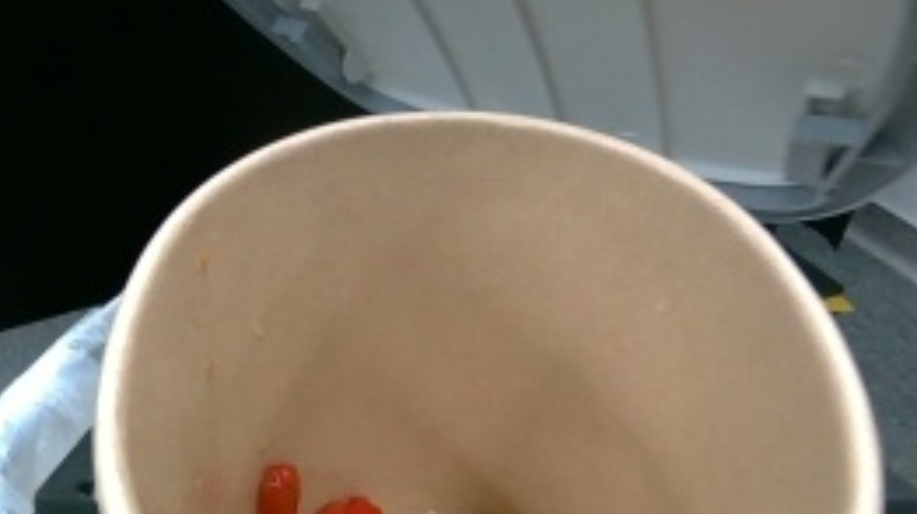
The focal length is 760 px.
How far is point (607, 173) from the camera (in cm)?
9.7
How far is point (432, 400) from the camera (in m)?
0.155
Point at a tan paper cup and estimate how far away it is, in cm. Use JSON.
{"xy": [456, 309], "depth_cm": 13.3}
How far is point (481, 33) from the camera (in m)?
0.207
